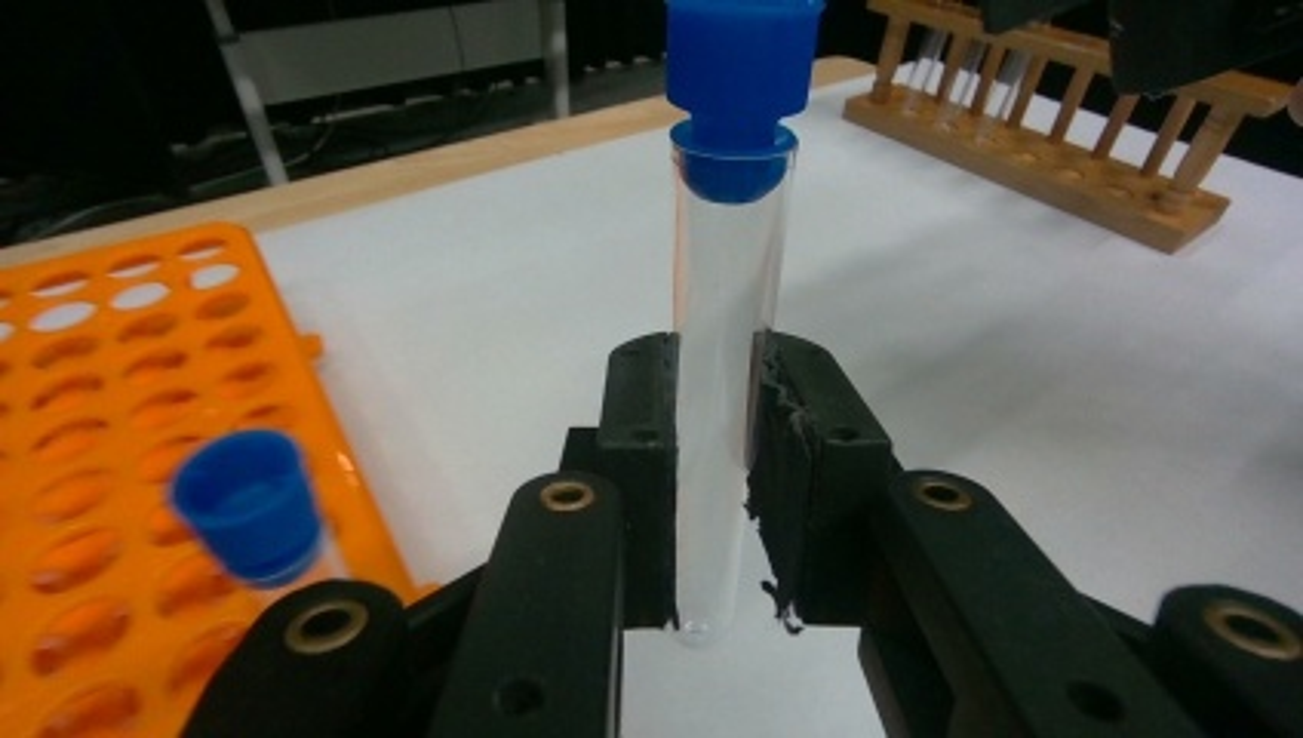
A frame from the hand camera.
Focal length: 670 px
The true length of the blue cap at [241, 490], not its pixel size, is 0.021m.
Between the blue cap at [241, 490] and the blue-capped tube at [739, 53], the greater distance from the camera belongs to the blue cap.
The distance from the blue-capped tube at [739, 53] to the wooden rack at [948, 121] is 0.483m.
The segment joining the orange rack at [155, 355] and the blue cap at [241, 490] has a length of 0.161m.
